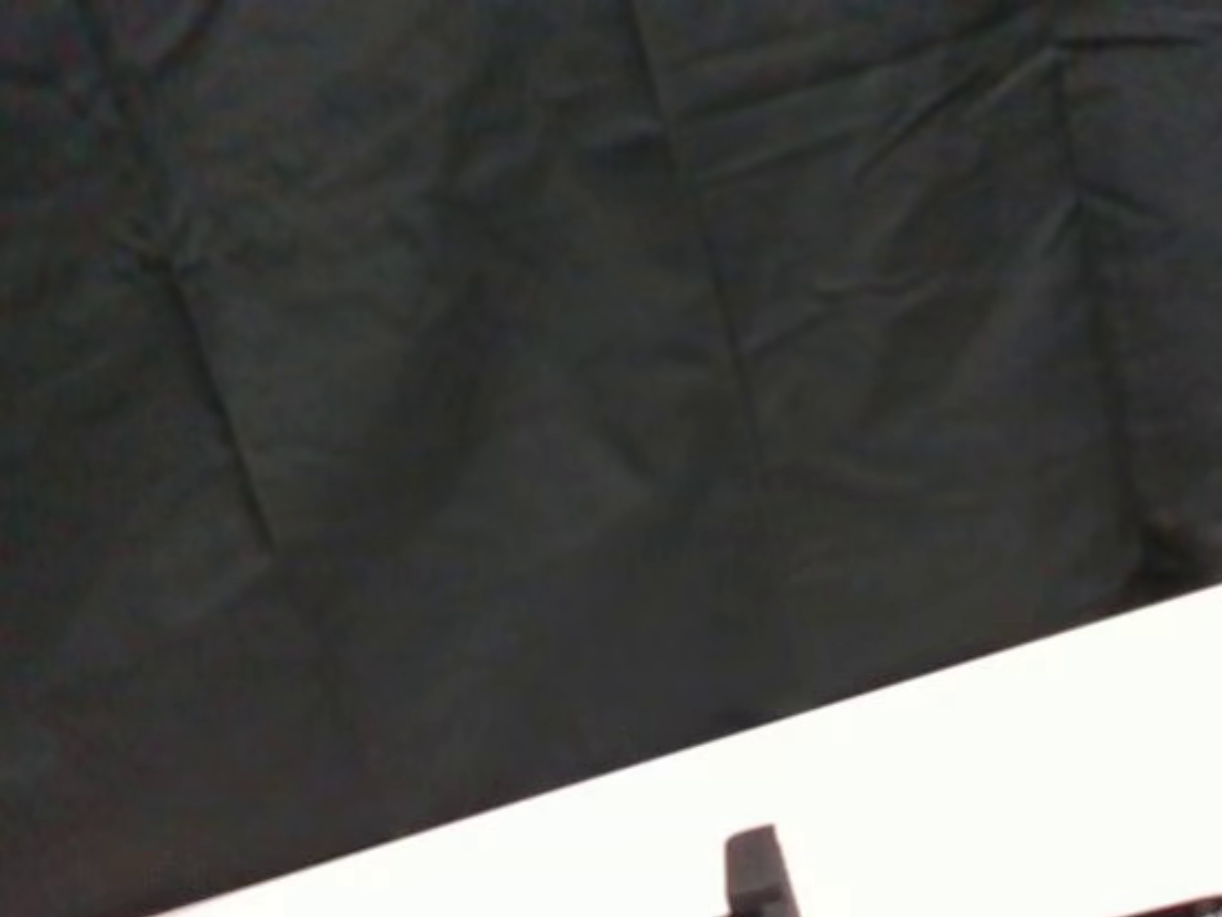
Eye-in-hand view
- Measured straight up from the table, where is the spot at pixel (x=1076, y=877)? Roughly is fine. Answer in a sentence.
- The spot at pixel (x=1076, y=877) is 0 inches above the table.
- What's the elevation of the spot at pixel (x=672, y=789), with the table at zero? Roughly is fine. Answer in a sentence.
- Measured up from the table, the spot at pixel (x=672, y=789) is at 0 inches.
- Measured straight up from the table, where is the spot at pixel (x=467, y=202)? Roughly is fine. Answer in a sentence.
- The spot at pixel (x=467, y=202) is 10 inches above the table.
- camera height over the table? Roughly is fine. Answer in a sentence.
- The lens's height over the table is 9 inches.
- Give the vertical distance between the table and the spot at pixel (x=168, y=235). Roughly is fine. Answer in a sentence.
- The spot at pixel (x=168, y=235) is 11 inches above the table.
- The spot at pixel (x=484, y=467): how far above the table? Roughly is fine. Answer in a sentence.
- Measured up from the table, the spot at pixel (x=484, y=467) is at 6 inches.
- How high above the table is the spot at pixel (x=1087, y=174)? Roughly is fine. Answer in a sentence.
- The spot at pixel (x=1087, y=174) is 8 inches above the table.
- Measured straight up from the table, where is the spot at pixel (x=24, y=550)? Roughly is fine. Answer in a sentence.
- Measured up from the table, the spot at pixel (x=24, y=550) is at 7 inches.
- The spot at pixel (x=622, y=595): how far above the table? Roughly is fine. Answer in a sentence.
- Measured up from the table, the spot at pixel (x=622, y=595) is at 3 inches.
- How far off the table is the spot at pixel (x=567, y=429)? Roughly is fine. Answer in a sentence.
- The spot at pixel (x=567, y=429) is 6 inches above the table.
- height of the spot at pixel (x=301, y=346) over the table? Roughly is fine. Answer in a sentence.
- The spot at pixel (x=301, y=346) is 9 inches above the table.
